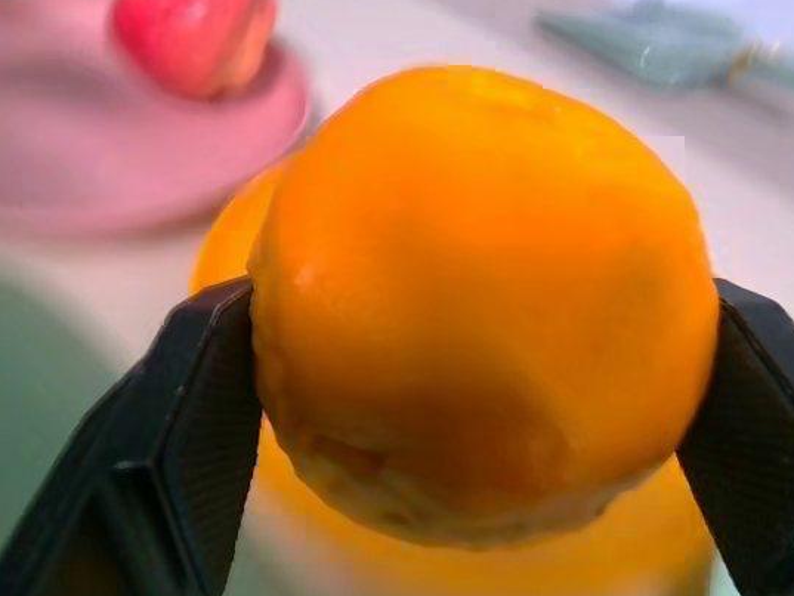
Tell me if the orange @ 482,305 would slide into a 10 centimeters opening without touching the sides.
Yep
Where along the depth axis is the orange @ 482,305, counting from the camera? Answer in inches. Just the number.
2.5
